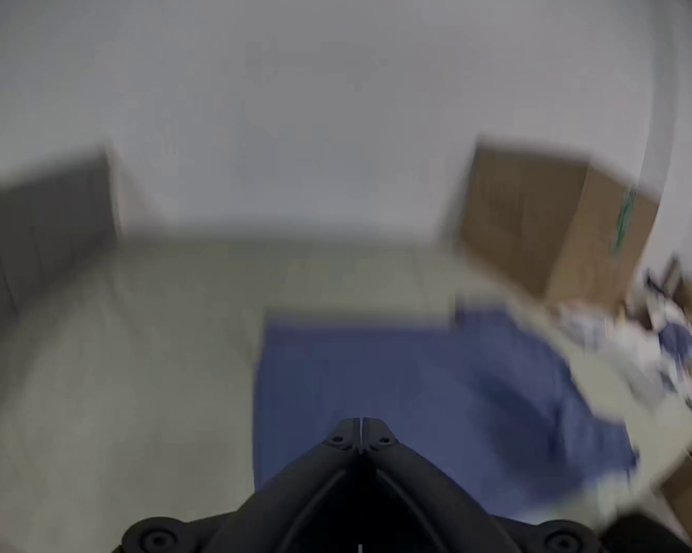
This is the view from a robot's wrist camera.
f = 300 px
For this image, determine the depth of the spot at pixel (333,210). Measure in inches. 46.5
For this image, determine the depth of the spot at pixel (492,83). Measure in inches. 39.6
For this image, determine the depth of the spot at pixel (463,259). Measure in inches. 43.1
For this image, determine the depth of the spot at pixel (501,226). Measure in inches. 39.8
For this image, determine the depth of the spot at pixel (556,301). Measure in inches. 30.6
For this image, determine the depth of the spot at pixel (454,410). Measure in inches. 16.3
